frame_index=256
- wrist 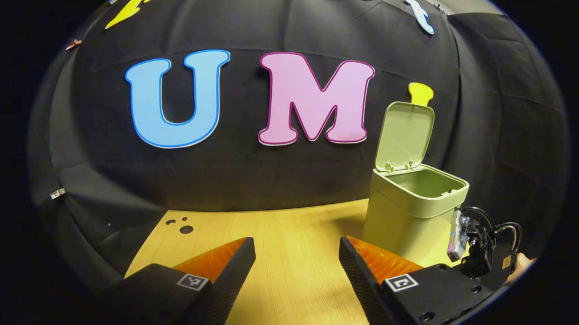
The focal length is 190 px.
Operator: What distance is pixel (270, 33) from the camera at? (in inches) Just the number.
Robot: 14.8
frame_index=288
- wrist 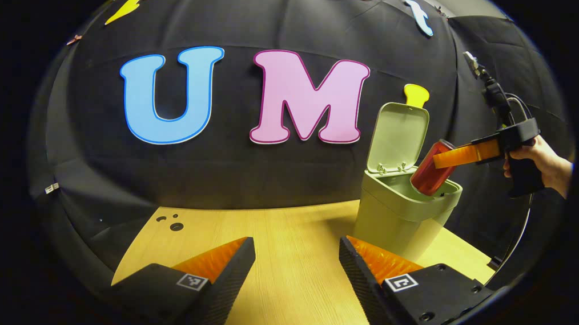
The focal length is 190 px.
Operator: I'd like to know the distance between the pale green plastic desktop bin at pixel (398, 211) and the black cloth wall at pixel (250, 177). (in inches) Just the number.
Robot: 16.9
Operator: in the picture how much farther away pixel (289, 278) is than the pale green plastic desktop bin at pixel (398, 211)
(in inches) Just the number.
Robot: 3.2
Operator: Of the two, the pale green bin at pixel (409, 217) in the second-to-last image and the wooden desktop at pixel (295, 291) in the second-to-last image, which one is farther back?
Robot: wooden desktop
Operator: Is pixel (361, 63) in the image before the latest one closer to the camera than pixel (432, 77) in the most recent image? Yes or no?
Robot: Yes
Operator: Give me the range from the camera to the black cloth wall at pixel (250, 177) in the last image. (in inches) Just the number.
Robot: 22.2
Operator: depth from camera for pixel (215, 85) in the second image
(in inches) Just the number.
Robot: 15.6
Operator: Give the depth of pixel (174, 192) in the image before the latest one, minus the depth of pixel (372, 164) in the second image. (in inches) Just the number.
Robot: 5.0
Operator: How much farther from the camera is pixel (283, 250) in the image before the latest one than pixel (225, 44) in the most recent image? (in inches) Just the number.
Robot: 4.4
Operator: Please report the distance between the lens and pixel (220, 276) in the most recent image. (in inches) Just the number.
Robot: 3.2
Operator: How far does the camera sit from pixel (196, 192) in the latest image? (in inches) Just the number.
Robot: 22.1
